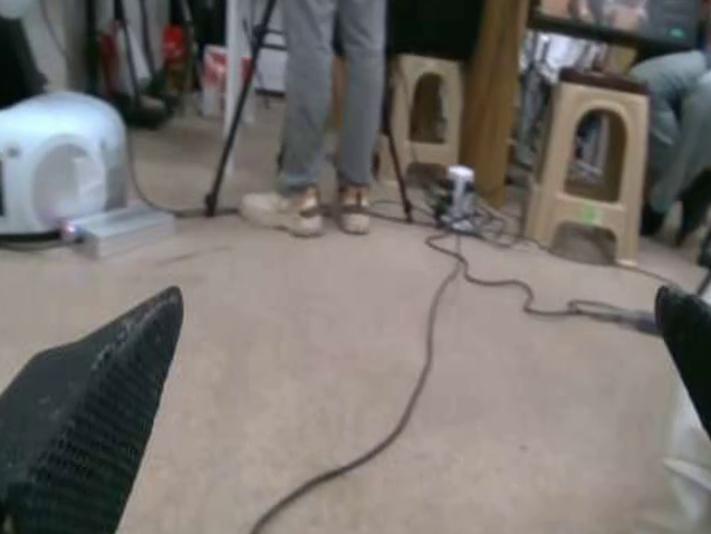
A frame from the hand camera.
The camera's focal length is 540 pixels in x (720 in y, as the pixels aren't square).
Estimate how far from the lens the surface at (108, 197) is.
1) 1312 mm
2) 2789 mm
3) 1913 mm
1) 1312 mm
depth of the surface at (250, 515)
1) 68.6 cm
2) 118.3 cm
1) 68.6 cm
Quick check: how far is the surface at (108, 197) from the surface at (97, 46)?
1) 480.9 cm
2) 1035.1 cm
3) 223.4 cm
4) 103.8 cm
4) 103.8 cm
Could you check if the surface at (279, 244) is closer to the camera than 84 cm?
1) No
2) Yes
1) No
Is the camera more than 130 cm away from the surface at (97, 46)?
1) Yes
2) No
1) Yes
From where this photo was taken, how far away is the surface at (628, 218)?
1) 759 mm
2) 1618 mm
2) 1618 mm
